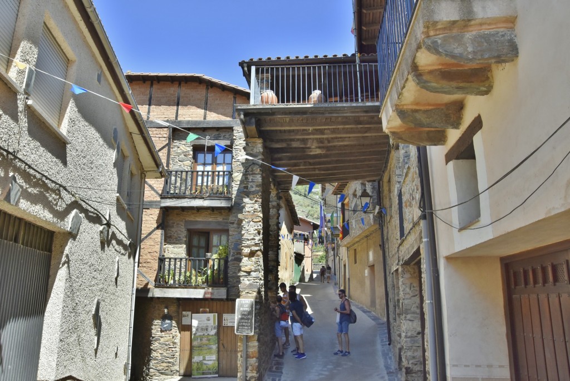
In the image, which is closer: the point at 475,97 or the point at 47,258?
the point at 475,97

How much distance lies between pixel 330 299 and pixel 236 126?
853 cm

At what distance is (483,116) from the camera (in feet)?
12.9

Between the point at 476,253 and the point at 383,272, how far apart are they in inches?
330

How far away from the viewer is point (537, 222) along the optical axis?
9.61 ft

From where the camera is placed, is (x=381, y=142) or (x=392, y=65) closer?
(x=392, y=65)

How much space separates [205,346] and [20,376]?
347 inches

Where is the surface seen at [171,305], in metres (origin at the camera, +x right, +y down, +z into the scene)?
(-3.42, 3.48, 13.71)

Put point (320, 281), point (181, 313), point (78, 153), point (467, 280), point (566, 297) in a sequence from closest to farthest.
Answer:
point (566, 297)
point (467, 280)
point (78, 153)
point (181, 313)
point (320, 281)

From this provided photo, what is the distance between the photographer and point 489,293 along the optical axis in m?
5.00

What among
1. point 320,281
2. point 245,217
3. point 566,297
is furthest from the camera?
point 320,281

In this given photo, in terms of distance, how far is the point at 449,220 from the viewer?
504 cm

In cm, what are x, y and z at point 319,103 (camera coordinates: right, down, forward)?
(63, -162, 840)

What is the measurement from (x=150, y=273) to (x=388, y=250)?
24.1ft

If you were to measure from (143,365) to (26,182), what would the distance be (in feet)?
34.1

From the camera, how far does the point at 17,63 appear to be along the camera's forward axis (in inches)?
177

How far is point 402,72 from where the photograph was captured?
13.1 ft

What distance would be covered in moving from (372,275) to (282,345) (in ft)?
21.3

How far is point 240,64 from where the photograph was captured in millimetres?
9383

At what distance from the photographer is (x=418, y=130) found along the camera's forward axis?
501 cm

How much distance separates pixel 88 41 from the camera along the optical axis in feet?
21.8

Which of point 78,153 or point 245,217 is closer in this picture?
point 78,153

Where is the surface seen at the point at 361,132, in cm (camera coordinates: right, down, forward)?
(156, -118, 928)
